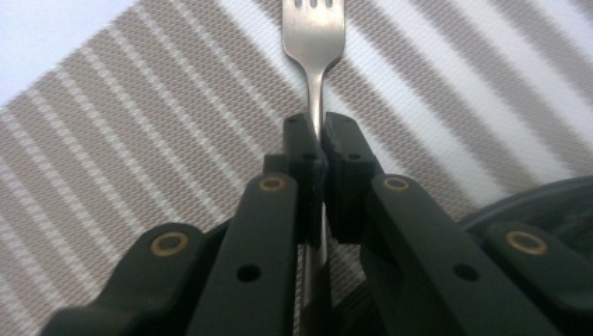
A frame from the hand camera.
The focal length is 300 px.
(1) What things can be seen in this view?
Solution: A fork held between dark gripper fingers, above a striped woven surface.
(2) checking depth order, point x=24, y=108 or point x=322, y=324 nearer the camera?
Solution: point x=322, y=324
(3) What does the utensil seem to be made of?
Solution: It seems to be made of metal.
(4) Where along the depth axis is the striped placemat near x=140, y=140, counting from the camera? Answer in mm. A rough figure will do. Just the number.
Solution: 110
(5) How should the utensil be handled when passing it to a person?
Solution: Offer the handle, prongs pointing away.
